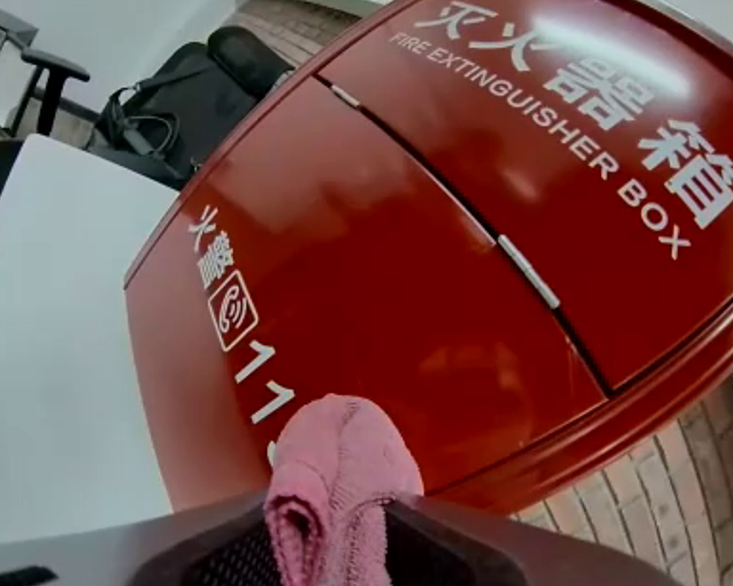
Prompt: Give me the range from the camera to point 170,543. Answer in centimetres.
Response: Approx. 4.4 cm.

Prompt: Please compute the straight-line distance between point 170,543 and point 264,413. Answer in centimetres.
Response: Approx. 10.3 cm.

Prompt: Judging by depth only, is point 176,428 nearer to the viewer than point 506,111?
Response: No.

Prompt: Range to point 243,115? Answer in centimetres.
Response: Approx. 83.8 cm.

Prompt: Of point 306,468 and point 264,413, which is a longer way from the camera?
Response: Point 264,413.

